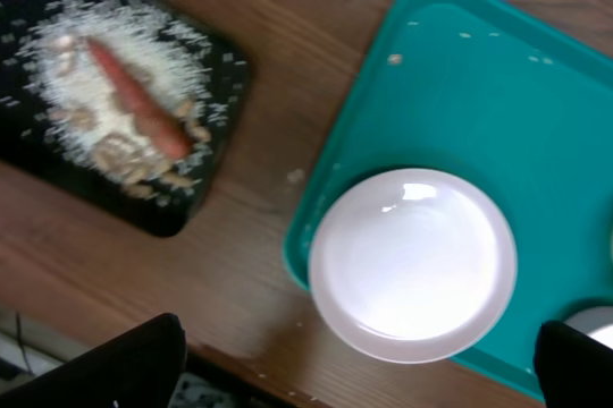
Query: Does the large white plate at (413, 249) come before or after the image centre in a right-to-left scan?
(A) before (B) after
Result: A
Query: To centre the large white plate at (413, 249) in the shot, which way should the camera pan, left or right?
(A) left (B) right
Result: B
